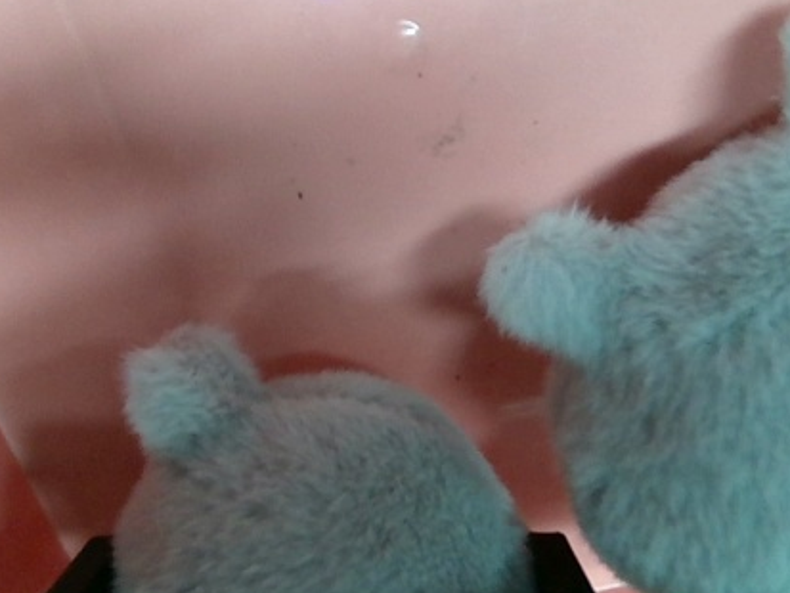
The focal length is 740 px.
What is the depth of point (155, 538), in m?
0.124
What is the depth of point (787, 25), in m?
0.135
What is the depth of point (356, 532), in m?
0.118
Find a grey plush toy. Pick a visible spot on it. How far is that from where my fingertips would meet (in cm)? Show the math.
Where the fingertips would meet: at (329, 553), depth ~ 16.4 cm
Grey plush toy: at (318, 559), depth ~ 11.6 cm
Ahead = object depth - fingertip depth = 11.6 - 16.4 = -4.8 cm
Right of the fingertips ~ 0.2 cm
Down from the fingertips ~ -1.7 cm
Straight-line distance = sqrt(ahead**2 + right**2 + down**2) = sqrt((-4.8)**2 + 0.2**2 + (-1.7)**2) = 5.1 cm
